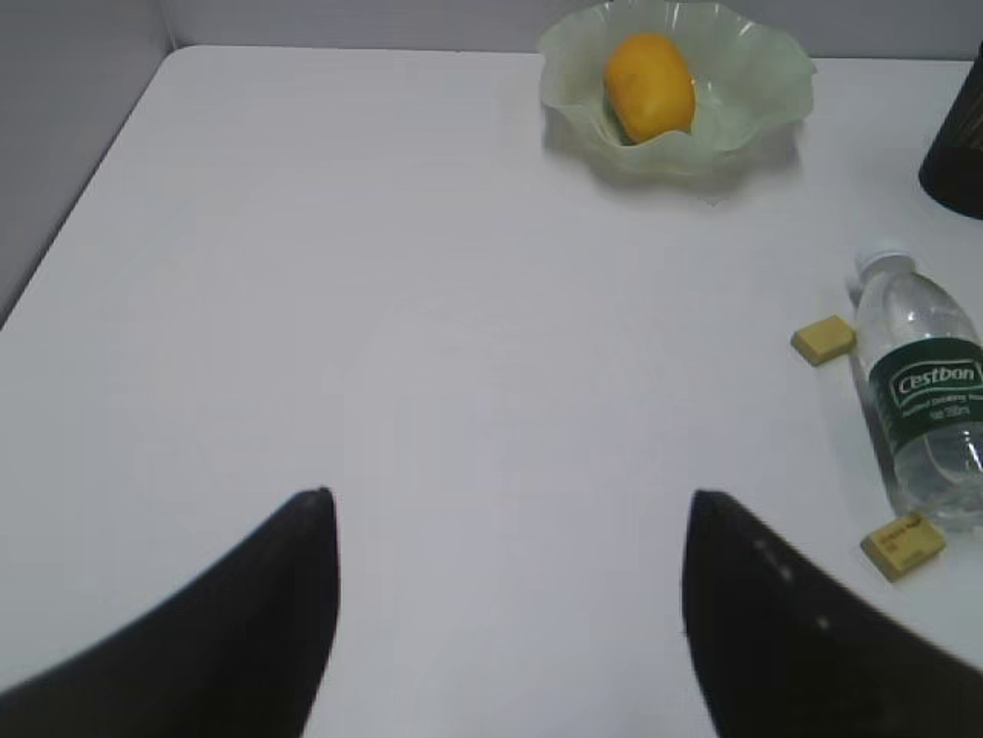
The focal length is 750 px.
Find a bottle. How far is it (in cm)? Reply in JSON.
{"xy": [919, 352], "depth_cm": 38.7}
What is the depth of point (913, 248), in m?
0.52
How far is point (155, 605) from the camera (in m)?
0.35
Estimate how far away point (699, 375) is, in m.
0.44
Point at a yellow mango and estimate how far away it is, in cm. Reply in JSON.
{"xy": [647, 73], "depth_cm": 56.4}
